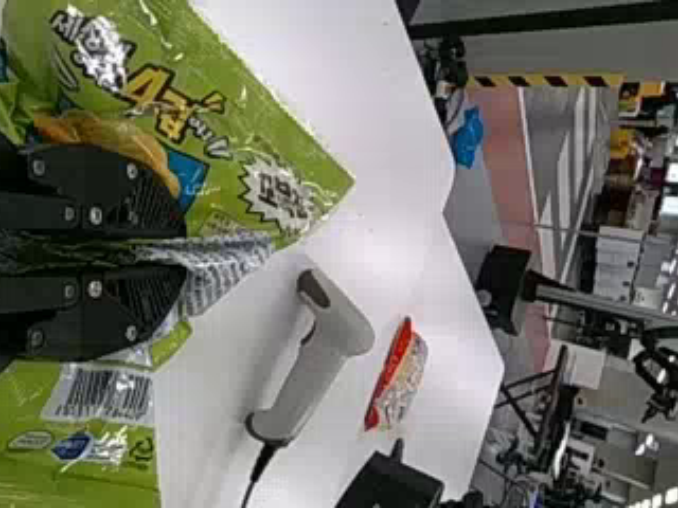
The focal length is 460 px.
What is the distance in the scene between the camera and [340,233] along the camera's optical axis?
0.505m

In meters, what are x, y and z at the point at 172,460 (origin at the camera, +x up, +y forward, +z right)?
(-0.166, 0.365, -0.134)

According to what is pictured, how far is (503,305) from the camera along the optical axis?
11.633ft

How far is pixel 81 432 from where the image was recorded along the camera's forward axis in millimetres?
220

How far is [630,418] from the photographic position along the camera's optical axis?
7.699m

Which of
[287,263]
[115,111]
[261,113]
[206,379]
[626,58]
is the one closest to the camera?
[115,111]

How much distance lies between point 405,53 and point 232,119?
403 millimetres

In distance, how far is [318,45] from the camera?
0.411 metres

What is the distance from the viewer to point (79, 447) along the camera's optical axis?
0.221 meters

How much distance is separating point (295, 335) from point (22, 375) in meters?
0.289

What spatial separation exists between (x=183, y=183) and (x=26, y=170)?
0.075 metres

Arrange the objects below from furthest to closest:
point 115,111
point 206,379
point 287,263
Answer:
point 287,263 > point 206,379 > point 115,111

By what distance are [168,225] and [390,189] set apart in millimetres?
418

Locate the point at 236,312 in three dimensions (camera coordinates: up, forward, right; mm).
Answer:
(-50, 391, -88)

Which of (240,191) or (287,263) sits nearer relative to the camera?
(240,191)

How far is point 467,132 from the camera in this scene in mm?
2697

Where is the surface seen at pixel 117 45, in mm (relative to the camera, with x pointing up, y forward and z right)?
(84, 181, -89)

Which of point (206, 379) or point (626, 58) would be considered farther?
point (626, 58)

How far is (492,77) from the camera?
2.560 meters

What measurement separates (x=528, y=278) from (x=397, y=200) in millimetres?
3386

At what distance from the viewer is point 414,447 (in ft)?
3.136

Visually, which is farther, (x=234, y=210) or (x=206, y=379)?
(x=206, y=379)

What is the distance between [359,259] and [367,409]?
9.42 inches
